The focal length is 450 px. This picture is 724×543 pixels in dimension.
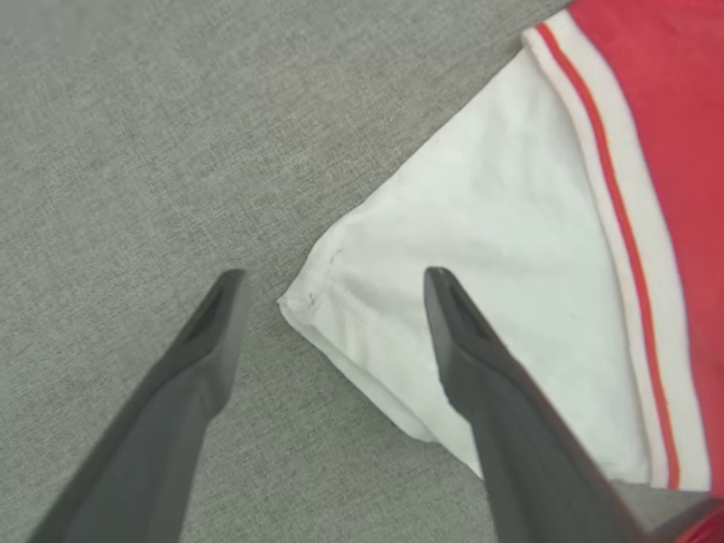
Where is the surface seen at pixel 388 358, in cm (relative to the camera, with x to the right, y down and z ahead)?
(0.9, 3.1, 16.2)

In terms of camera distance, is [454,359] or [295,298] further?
[295,298]

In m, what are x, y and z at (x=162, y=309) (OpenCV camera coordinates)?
(-0.076, 0.014, 0.161)

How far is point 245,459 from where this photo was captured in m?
0.17

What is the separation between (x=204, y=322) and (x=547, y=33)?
0.481ft

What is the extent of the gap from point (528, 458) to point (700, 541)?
0.501ft

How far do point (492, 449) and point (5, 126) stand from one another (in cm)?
20.7

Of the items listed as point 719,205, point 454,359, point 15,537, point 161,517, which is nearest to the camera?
point 161,517

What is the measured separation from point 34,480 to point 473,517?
0.575ft

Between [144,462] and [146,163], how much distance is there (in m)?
0.13

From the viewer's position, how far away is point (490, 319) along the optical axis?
160 millimetres

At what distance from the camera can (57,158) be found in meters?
0.16

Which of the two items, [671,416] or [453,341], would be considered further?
[671,416]

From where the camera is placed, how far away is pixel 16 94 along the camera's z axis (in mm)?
161

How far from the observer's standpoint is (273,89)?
15.6cm

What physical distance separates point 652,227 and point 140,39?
19.6 cm

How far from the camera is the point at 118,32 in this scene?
15.9 centimetres

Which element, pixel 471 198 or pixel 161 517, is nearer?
pixel 161 517

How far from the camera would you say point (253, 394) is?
0.537ft

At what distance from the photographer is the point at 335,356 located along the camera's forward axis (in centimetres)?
16.2

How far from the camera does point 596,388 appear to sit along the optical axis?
0.529ft

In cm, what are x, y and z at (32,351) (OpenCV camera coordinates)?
(-13.2, 3.3, 16.4)

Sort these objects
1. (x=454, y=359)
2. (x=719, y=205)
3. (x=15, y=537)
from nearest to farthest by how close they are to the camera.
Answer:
1. (x=454, y=359)
2. (x=719, y=205)
3. (x=15, y=537)
